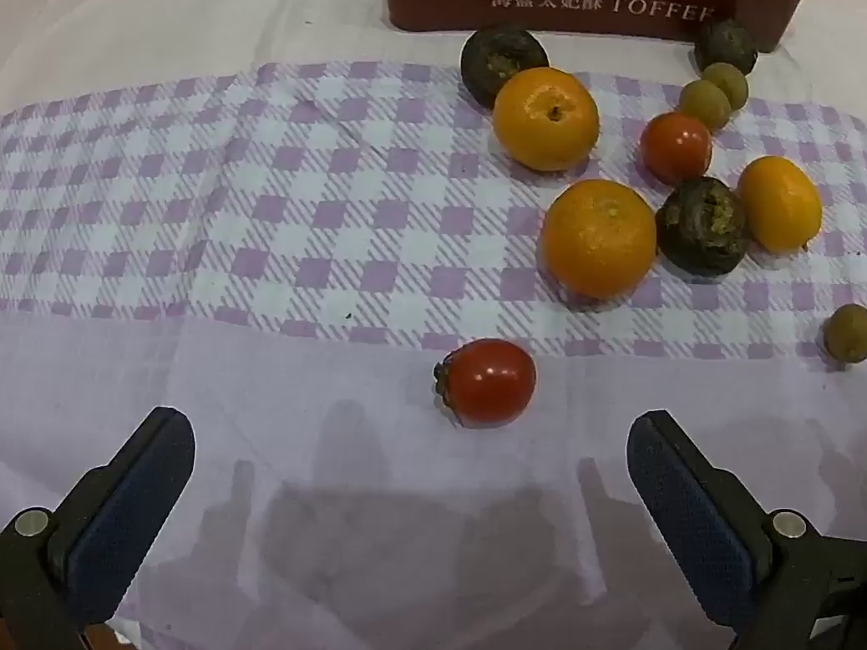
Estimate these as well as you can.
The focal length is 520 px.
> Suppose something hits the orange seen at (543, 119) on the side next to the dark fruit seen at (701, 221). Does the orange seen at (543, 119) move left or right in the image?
Left.
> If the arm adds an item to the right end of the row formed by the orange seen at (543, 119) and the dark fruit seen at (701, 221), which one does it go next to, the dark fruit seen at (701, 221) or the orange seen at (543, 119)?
The dark fruit.
